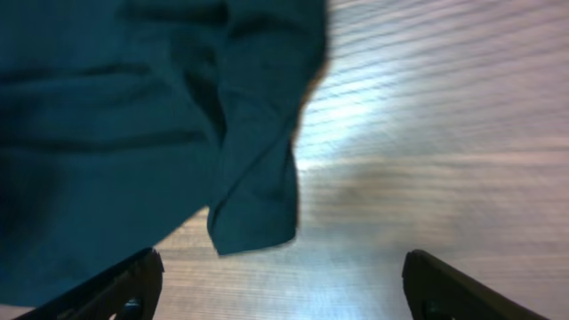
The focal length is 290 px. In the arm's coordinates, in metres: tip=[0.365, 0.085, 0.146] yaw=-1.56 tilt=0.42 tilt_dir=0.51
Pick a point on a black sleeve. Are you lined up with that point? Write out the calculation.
Black sleeve: at (258, 178)
Where the gripper would land: (321, 189)
Gap right in the picture ≈ -0.054 m
Gap up in the picture ≈ 0.009 m
Picture right, in the arm's axes = (cos(yaw), sin(yaw)) = (cos(-1.56), sin(-1.56)) = (0.011, -1.000)
Picture up, in the arm's axes = (-sin(yaw), cos(yaw)) = (1.000, 0.011)
Move = gap right * picture right + gap up * picture up = -0.054 * (0.011, -1.000) + 0.009 * (1.000, 0.011) = (0.008, 0.054) m
Target = tip + move = (0.365, 0.085) + (0.008, 0.054) = (0.373, 0.139) m
Length of the move = sqrt(0.008^2 + 0.054^2) = 0.055 m
Lined up (within 0.02 m)? 0.055 >= 0.02, so no
